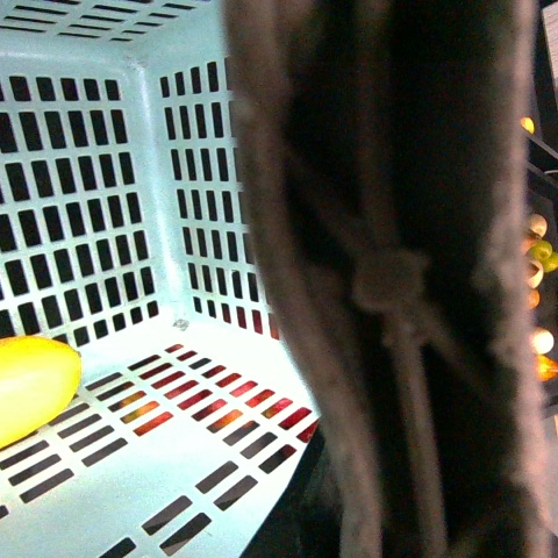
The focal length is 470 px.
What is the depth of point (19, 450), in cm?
25.4
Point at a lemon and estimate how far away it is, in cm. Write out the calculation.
Location: (6, 394)
Edge pixels: (18, 337), (18, 441)
Size in pixels = 441 - 337 = 104 px
Physical size ~ 5.7 cm
Depth = focal length * physical size / size in pixels = 470 * 5.7 / 104 = 25.8 cm
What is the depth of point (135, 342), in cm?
33.6
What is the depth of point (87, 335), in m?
0.311
